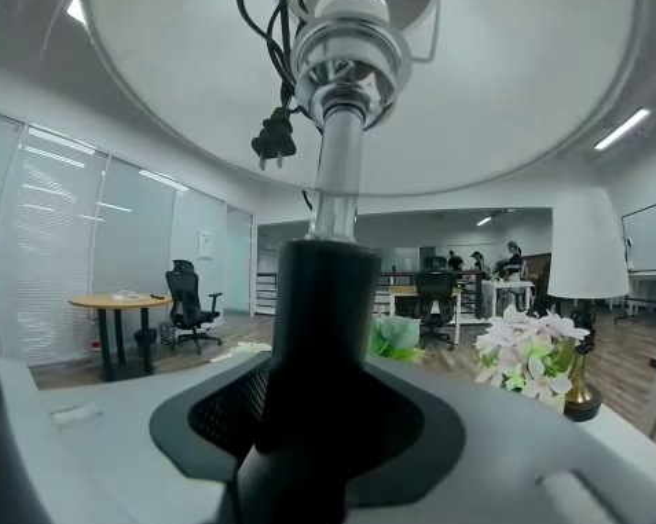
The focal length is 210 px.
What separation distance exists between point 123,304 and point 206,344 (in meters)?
1.382

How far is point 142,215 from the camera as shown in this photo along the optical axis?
2.057 m

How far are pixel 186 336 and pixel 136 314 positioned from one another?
69.0 cm

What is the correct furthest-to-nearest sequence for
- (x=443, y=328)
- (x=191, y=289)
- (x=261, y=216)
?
(x=261, y=216)
(x=443, y=328)
(x=191, y=289)

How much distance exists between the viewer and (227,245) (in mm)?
3611

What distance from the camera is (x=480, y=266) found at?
12.580 ft

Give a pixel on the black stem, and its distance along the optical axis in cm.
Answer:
[315, 348], 7.0 cm

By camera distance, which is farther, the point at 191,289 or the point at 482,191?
the point at 482,191

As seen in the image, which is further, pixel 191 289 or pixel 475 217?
pixel 475 217

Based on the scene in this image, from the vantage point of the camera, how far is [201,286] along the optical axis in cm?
299.2

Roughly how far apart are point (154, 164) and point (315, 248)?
3419 mm

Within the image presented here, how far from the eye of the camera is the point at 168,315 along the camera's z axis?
7.683ft

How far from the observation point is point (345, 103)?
0.270 ft

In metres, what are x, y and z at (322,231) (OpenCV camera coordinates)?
(-0.002, -0.011, 0.077)

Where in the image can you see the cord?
[281, 65]

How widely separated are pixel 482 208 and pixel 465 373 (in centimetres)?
289.3

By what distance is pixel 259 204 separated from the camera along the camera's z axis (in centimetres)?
444.3

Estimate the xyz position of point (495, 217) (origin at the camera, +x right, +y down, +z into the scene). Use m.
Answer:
(3.650, -0.911, 3.830)

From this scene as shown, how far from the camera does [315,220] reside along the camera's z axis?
79 mm
